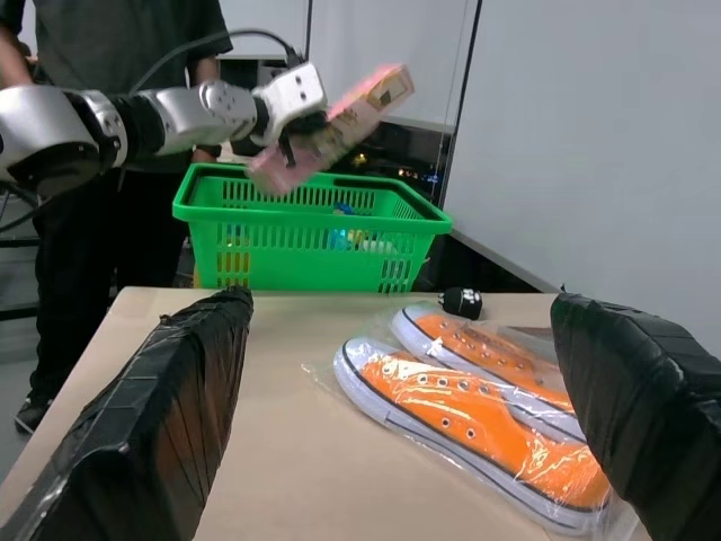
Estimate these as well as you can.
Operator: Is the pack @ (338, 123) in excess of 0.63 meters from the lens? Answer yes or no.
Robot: No.
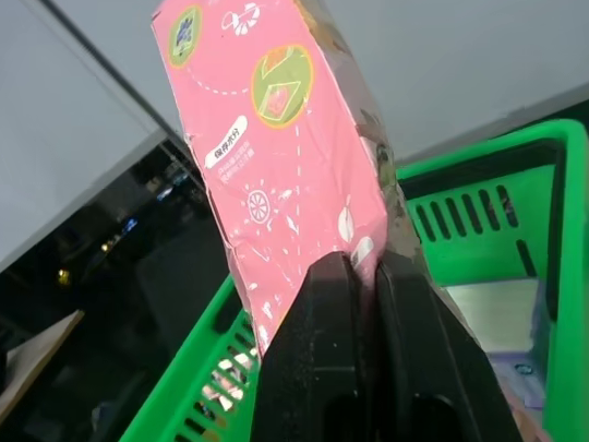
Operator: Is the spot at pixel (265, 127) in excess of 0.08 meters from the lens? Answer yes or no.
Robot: Yes.
